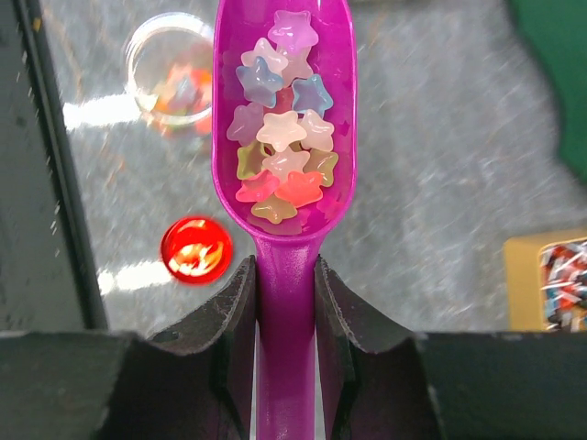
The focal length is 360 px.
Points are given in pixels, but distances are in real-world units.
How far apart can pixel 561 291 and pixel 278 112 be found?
0.398 m

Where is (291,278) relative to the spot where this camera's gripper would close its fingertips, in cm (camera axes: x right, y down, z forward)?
(0.2, 0.0, -1.8)

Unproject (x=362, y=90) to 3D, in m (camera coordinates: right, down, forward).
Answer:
(0.070, -0.130, 0.354)

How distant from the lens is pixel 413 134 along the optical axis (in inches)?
14.35

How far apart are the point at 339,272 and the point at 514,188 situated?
21.2 centimetres

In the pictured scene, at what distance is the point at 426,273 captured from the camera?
376mm

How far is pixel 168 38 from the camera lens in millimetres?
232

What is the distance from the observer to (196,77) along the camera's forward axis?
0.296 metres

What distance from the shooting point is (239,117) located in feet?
0.447

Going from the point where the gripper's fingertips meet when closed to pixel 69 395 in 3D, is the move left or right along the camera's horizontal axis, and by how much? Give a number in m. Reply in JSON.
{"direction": "left", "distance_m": 0.017}

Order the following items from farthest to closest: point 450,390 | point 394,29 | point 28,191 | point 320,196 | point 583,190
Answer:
point 583,190
point 394,29
point 28,191
point 320,196
point 450,390

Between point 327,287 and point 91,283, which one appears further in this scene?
point 91,283

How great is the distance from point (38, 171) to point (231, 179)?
27.4 cm

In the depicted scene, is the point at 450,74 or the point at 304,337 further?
the point at 450,74

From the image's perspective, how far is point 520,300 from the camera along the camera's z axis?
14.59 inches

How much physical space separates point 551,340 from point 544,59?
1.446 ft

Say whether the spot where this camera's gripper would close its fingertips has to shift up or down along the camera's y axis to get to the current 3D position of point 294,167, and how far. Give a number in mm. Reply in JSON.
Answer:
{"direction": "up", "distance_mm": 41}

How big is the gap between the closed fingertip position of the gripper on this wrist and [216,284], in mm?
212

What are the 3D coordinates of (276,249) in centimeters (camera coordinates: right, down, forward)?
(-0.6, 1.0, 12.9)

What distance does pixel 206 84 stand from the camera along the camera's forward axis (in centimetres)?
29.8

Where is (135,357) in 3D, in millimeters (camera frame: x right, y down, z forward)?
(-17, 14, 38)

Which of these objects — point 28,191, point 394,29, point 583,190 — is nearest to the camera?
point 28,191

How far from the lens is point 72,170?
12.70 inches

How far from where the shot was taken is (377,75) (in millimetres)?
356

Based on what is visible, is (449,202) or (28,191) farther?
(449,202)

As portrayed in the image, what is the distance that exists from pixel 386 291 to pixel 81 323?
11.69 inches

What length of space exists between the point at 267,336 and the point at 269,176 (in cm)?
6.0
